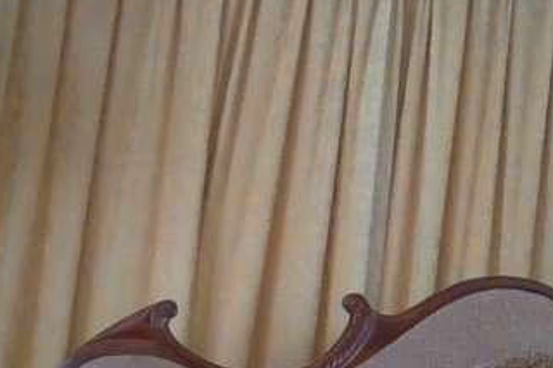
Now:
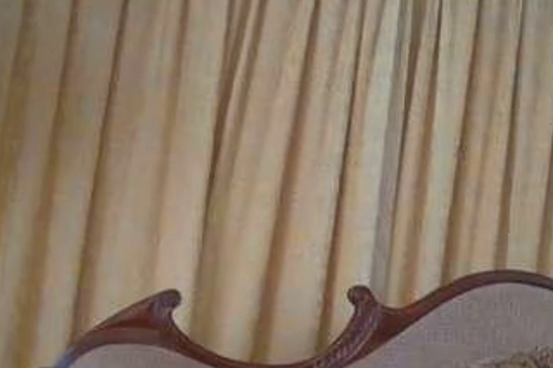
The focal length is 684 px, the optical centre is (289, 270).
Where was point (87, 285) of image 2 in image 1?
[83, 297]
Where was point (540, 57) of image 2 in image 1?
[529, 65]
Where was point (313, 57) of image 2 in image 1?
[305, 68]
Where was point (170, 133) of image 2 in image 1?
[164, 145]
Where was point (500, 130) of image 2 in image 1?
[491, 137]
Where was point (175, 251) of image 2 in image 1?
[171, 261]
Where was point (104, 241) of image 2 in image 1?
[100, 252]
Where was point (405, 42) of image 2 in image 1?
[396, 51]
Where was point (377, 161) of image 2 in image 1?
[370, 169]
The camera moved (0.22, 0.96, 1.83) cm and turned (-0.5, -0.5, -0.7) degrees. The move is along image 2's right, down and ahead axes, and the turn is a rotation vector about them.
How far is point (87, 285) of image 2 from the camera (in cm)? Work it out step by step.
Match in image 1: (83, 297)
Lens distortion: small
Corrected for the turn = (83, 297) rotated by (0.5, 0.5, 0.7) degrees = (89, 288)
Parallax in y = 288 - 285 = 3 px, too small to triangulate
Depth by eye ~ 241.3 cm
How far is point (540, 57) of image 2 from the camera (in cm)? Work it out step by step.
Match in image 1: (529, 65)
Lens distortion: small
Corrected for the turn = (529, 65) rotated by (0.5, 0.5, 0.7) degrees = (539, 61)
Parallax in y = 61 - 57 = 4 px, too small to triangulate
Depth by eye ~ 270.3 cm
